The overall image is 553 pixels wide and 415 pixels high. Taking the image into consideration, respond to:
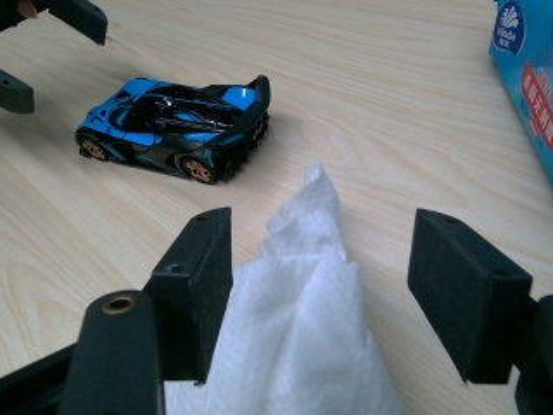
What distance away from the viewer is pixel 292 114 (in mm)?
257

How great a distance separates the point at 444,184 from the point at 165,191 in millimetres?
161

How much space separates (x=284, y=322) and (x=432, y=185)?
0.370 feet

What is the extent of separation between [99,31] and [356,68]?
19.1 cm

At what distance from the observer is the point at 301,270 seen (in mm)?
137

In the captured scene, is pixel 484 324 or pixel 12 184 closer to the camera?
pixel 484 324

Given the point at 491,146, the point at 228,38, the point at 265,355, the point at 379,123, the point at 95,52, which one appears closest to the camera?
the point at 265,355

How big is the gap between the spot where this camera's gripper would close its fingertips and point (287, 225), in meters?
0.030

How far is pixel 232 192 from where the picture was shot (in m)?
0.220

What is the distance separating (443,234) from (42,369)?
0.083 metres

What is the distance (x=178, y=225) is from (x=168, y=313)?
146 millimetres

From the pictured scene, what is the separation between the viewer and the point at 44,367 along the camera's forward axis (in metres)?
0.063

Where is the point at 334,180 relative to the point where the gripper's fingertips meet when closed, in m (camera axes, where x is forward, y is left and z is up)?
(0.098, -0.021, 0.021)

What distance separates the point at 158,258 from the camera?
7.85 inches

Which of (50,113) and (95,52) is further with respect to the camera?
(95,52)

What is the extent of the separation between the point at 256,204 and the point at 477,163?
0.121 m

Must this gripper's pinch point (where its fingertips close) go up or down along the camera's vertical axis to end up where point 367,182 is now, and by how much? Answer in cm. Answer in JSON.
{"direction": "up", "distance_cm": 2.0}

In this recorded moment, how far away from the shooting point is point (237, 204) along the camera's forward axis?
21.3cm

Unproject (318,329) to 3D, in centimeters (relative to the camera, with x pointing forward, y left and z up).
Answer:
(12.5, -1.4, -4.1)

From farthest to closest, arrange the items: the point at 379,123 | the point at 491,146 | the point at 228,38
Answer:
the point at 228,38
the point at 379,123
the point at 491,146

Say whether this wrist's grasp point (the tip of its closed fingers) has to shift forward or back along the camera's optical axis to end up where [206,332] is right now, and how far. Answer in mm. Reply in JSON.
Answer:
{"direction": "back", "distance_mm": 35}

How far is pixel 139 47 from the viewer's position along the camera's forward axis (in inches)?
14.90

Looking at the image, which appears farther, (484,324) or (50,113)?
(50,113)

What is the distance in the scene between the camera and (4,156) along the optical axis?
294 mm

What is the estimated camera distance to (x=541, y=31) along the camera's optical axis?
0.588 feet

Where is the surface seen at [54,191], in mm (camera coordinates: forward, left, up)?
(254, 149, 11)

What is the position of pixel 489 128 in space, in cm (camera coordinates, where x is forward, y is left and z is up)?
(21.2, -12.3, 4.5)
